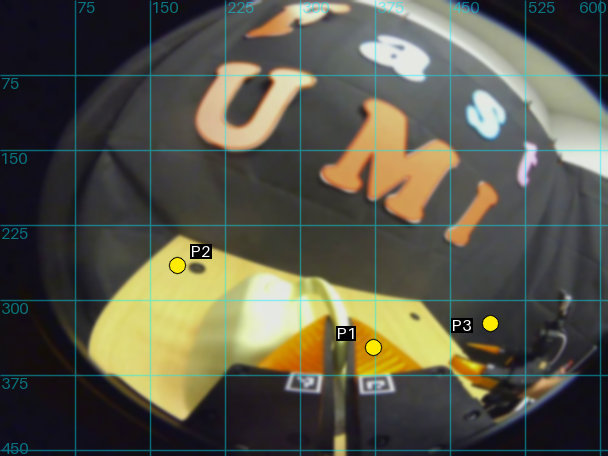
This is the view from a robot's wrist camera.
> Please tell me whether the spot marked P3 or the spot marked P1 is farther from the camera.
spot marked P3
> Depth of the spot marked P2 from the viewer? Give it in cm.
54.2
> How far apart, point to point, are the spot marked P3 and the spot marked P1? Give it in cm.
113.3
